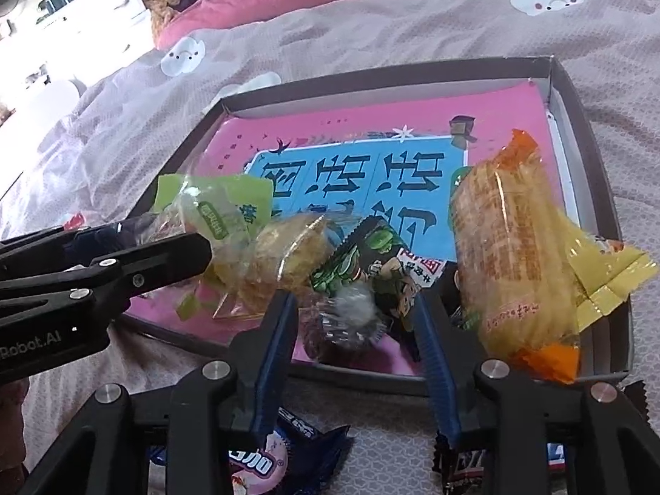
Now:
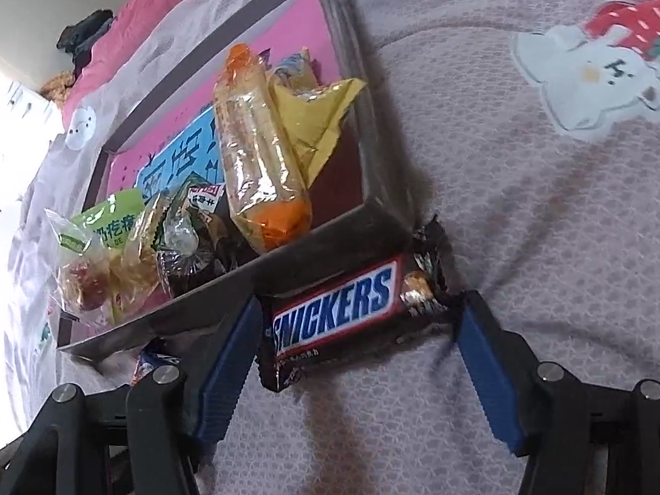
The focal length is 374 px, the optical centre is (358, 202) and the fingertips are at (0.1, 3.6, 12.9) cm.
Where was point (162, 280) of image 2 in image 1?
[308, 332]
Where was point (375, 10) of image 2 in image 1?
[601, 151]
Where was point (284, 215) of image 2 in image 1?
[563, 352]
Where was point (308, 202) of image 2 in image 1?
[576, 350]
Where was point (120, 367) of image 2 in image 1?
[164, 359]
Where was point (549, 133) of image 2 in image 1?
out of view
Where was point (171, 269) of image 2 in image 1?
[335, 334]
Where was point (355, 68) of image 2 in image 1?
[606, 216]
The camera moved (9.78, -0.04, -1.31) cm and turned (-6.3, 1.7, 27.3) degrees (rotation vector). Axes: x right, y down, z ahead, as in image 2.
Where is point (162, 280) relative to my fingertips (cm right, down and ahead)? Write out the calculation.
In image 1: (308, 332)
Lens distortion: too large to triangulate
Depth by eye ≈ 15.4 cm
Right of the camera ≈ -9.1 cm
Down from the camera ≈ 3.6 cm
Offset = (right, down, depth) - fingertips = (-9.1, 3.6, 15.4) - (0.1, 3.6, 12.9) = (-9.2, 0.0, 2.5) cm
Is that point where the fingertips would close? no
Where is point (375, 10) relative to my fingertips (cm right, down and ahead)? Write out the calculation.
In image 1: (601, 151)
Lens distortion: too large to triangulate
Depth by eye ≈ 20.2 cm
Right of the camera ≈ 1.0 cm
Down from the camera ≈ -11.5 cm
Offset = (right, down, depth) - fingertips = (1.0, -11.5, 20.2) - (0.1, 3.6, 12.9) = (0.9, -15.1, 7.3) cm
Is that point where the fingertips would close? no
